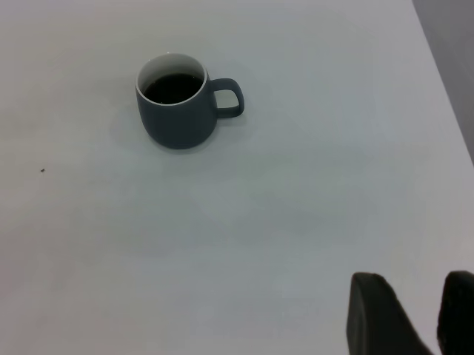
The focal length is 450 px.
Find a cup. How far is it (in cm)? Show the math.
Pixel: (178, 122)
Edges: (155, 58), (211, 133)
Size in pixels = sqrt((211 - 155)^2 + (133 - 58)^2) = 94 px
Real size: about 11.4 cm
Depth = focal length * real size / size in pixels = 450 * 11.4 / 94 = 54.6 cm
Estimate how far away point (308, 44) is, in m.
0.68
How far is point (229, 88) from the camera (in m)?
0.58
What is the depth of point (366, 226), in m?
0.52
